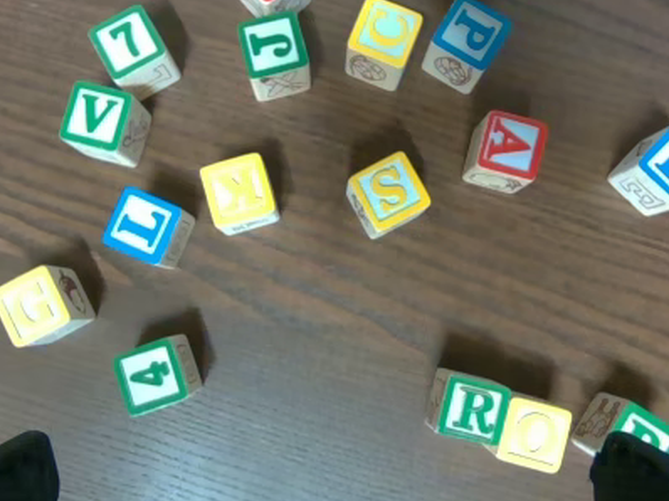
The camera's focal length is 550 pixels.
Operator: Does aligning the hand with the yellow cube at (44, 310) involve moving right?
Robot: no
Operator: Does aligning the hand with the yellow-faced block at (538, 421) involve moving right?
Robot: yes
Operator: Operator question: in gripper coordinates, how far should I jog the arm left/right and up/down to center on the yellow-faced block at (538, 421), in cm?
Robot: right 10.1 cm, then down 10.0 cm
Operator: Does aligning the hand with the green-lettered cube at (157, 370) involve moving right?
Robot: no
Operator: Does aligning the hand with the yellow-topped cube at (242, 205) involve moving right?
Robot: no
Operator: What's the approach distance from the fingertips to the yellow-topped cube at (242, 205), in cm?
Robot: 17.4 cm
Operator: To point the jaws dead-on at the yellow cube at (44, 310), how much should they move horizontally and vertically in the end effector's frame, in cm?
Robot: left 12.9 cm, then down 5.7 cm
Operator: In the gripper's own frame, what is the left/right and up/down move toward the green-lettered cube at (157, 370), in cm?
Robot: left 7.5 cm, then down 8.1 cm
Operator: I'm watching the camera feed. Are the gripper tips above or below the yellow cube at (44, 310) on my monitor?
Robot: below
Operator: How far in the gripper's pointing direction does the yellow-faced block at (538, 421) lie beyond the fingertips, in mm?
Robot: 124 mm
